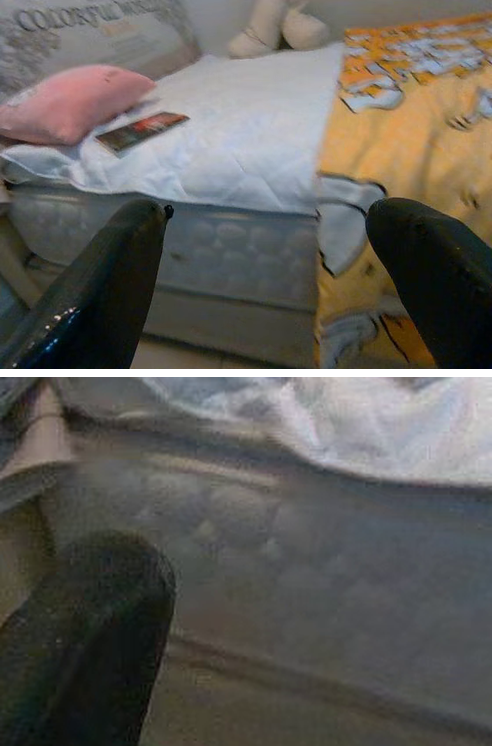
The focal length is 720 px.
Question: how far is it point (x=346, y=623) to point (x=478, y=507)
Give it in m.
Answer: 0.195

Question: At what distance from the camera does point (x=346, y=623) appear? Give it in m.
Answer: 0.713

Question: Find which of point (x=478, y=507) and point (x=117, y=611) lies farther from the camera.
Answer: point (x=478, y=507)

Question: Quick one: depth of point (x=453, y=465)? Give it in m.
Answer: 0.573

